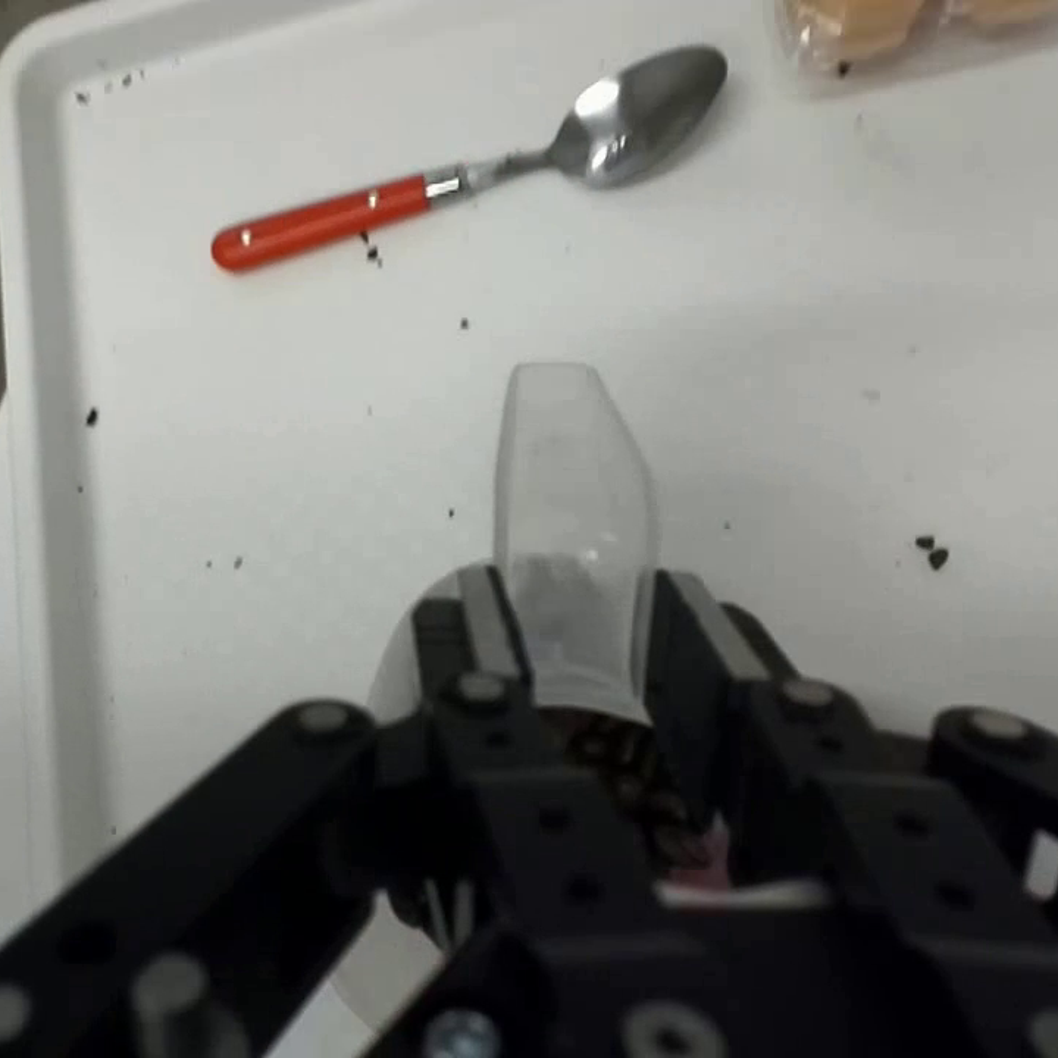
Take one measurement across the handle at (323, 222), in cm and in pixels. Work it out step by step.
True size ≈ 8.4 cm
Endpoints: (212, 256), (426, 191)
Size in the image = √((426 − 212)² + (256 − 191)²) = 224 px
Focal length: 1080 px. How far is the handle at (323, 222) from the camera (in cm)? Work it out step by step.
Depth = focal length × true size ÷ size in the image = 1080 × 8.4 ÷ 224 = 40.5 cm
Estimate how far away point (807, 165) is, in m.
0.364
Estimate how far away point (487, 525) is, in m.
0.374
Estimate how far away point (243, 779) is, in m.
0.112
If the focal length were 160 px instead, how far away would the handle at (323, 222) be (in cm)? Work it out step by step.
Depth = focal length × true size ÷ size in the image = 160 × 8.4 ÷ 224 = 6.0 cm
